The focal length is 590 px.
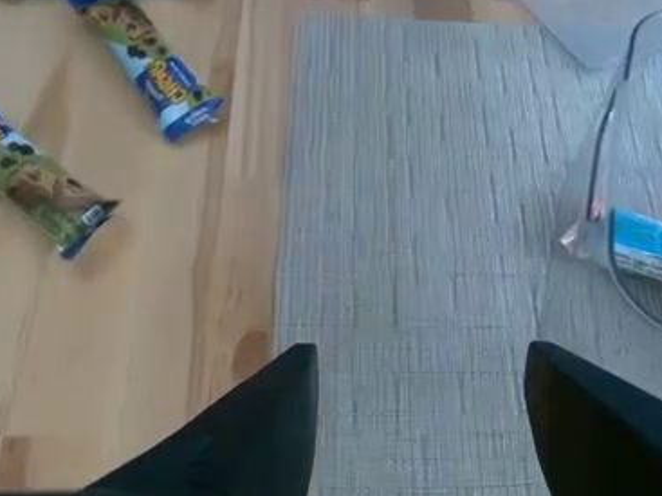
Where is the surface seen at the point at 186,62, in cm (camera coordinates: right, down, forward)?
(-9.2, -12.0, 38.7)

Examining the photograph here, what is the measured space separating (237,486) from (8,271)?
29.9 cm

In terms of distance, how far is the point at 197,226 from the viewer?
13.06 inches

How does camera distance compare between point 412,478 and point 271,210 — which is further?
point 271,210

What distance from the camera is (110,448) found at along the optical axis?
0.908 ft

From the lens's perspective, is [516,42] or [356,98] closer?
[356,98]

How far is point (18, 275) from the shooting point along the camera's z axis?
1.036 feet

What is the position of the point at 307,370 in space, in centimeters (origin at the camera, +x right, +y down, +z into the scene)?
(-0.4, 2.0, 9.5)

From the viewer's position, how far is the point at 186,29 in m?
0.401

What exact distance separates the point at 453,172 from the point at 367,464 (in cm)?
17.8

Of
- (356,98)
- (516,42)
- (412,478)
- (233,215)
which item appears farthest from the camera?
(516,42)

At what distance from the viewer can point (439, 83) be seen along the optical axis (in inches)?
15.14

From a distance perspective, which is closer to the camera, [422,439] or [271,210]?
[422,439]

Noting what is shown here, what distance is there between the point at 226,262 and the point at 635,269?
222mm

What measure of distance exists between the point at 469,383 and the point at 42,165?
0.257 metres

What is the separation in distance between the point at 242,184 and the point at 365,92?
0.336ft

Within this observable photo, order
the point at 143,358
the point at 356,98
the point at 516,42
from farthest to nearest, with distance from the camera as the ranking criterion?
1. the point at 516,42
2. the point at 356,98
3. the point at 143,358

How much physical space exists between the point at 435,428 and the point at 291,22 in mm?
283

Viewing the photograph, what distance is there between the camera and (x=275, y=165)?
1.154 feet

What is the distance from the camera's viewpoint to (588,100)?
1.254 feet

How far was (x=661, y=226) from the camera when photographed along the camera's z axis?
0.305 m

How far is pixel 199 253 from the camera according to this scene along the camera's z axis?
32.4cm

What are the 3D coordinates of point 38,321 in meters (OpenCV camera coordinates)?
(-0.148, 0.038, 0.305)
